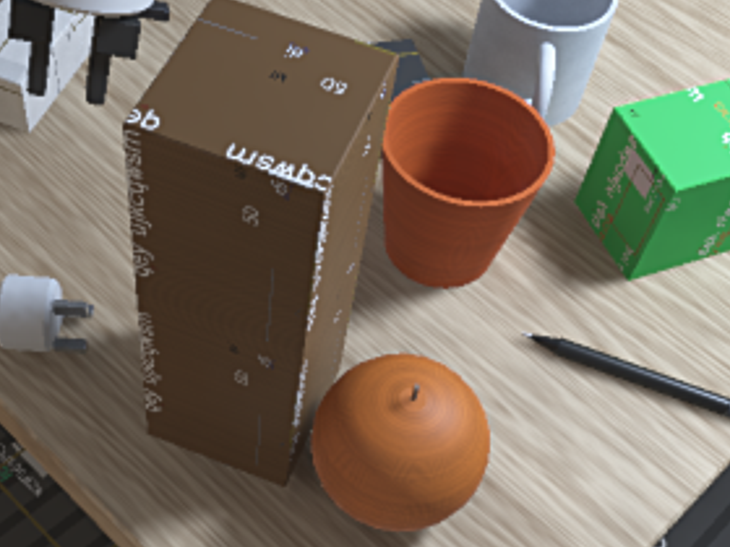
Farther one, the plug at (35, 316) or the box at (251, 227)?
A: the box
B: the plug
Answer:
B
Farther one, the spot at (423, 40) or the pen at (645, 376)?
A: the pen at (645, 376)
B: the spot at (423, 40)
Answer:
B
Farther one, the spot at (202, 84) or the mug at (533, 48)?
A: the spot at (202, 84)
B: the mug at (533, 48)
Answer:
B
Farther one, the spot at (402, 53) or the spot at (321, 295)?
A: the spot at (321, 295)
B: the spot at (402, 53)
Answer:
B
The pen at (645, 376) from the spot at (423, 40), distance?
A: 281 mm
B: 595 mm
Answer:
A
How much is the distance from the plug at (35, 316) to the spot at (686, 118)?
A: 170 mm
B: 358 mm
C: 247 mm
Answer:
B
